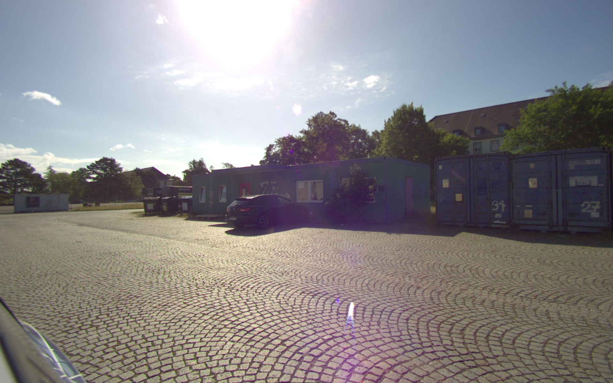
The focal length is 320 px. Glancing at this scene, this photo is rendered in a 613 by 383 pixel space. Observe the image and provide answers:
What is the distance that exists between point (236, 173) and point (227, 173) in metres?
0.89

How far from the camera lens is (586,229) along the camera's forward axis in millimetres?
9666

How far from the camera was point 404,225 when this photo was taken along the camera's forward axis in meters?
14.4

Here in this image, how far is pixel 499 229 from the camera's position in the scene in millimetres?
11130

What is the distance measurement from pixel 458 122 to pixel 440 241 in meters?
70.3

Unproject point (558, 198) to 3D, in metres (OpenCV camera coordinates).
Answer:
(8.09, 0.26, 10.03)

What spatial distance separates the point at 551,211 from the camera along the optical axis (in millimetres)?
10158

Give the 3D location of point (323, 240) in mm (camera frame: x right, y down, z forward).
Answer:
(731, 1630, 10726)

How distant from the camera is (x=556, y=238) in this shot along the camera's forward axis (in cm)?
966

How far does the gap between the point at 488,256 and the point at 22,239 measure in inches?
657

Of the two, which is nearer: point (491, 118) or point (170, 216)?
point (170, 216)

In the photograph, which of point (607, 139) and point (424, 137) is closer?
point (607, 139)

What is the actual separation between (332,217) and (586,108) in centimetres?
2222

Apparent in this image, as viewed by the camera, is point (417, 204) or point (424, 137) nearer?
point (417, 204)

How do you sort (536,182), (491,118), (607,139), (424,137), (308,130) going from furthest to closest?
(491,118)
(308,130)
(424,137)
(607,139)
(536,182)

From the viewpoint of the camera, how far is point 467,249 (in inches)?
327

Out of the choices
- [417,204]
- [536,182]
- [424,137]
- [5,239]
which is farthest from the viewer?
[424,137]

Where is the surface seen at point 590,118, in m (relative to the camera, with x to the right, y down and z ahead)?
(21.29, -5.13, 23.49)

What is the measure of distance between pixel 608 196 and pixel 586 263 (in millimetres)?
4543

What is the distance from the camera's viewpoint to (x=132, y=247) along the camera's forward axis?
10016 mm

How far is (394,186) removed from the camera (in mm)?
14872

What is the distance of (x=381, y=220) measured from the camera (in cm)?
1439

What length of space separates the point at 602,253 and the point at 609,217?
307 cm
